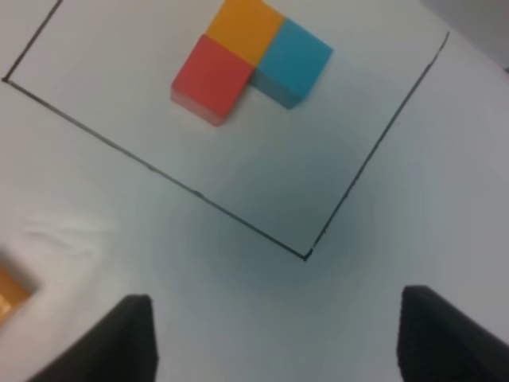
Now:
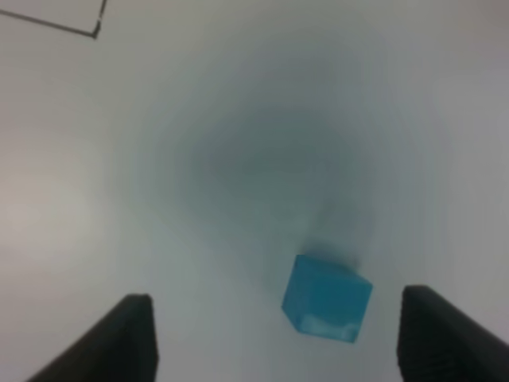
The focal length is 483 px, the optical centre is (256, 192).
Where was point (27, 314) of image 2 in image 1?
out of view
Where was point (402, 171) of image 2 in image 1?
out of view
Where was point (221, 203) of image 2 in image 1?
out of view
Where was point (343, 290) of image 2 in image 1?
out of view
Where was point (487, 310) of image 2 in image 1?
on the gripper
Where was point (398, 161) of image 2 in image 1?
out of view
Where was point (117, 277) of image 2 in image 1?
out of view
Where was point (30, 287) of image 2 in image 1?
out of view
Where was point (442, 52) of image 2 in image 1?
out of view
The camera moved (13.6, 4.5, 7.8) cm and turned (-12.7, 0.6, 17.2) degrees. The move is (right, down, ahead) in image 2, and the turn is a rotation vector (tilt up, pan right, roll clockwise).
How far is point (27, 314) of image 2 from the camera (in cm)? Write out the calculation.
Match in image 1: out of view, so can't triangulate
Depth by eye: about 28.9 cm
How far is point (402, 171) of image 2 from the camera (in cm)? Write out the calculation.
Match in image 1: out of view, so can't triangulate
Depth by eye: about 33.4 cm
